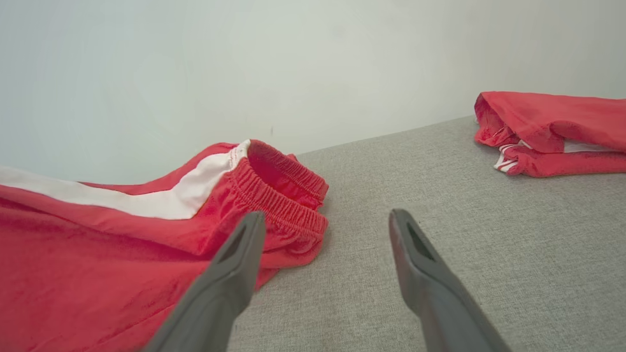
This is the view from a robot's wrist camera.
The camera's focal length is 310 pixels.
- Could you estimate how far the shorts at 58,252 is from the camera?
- 24.7 centimetres
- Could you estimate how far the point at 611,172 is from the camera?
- 24.1 centimetres
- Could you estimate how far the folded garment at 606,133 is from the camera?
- 24.4 centimetres
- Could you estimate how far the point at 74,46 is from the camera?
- 58.9 centimetres
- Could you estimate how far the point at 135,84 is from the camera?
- 61.0 centimetres
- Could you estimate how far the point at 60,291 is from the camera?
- 22.7 centimetres
